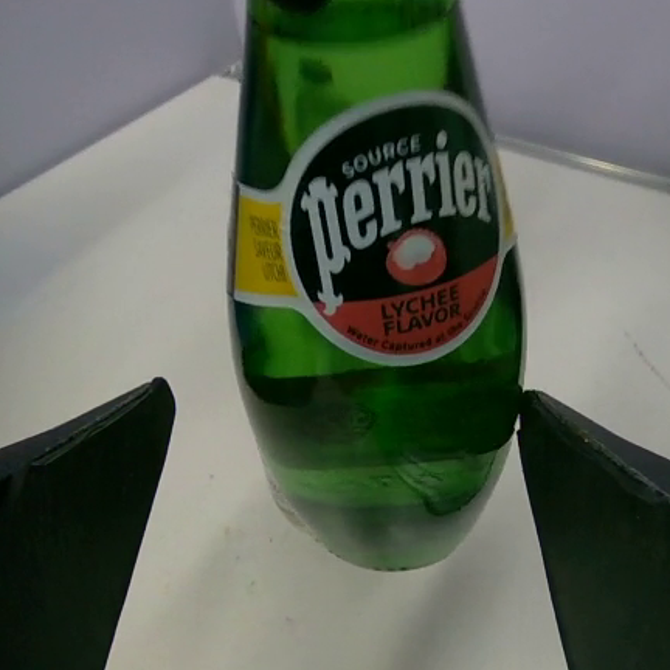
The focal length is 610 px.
How far from the tips of my gripper is the green bottle? Report lengths in inches. No need to be exact.
2
